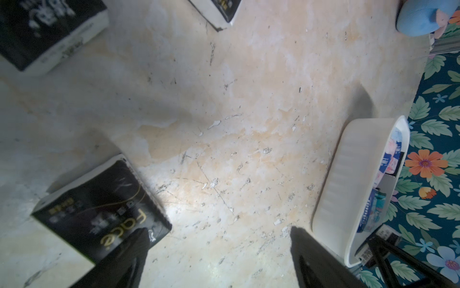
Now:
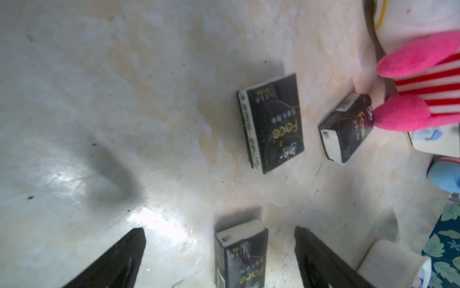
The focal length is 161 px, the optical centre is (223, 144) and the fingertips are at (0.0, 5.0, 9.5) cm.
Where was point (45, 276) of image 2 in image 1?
out of view
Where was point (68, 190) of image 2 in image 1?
out of view
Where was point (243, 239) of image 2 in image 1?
[70, 190]
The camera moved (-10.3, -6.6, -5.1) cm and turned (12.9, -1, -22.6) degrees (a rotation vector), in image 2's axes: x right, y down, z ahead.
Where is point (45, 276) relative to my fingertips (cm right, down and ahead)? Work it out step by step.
In image 1: out of view, so can't triangulate
Depth ~ 9.7 cm
Right of the camera ~ -10.7 cm
Down from the camera ~ 7.5 cm
From the fingertips = (right, down, depth) - fingertips = (-10.7, 7.5, 9.7) - (0.0, 5.0, 9.5) = (-10.7, 2.5, 0.2) cm
Would closing now pinch that exact spot? no
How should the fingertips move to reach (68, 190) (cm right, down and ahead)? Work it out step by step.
In image 1: out of view, so can't triangulate
Depth ~ 9.3 cm
Right of the camera ~ -9.0 cm
Down from the camera ~ 2.5 cm
From the fingertips = (right, down, depth) - fingertips = (-9.0, 2.5, 9.3) - (0.0, 5.0, 9.5) = (-9.0, -2.5, -0.2) cm
Would closing now pinch that exact spot? no
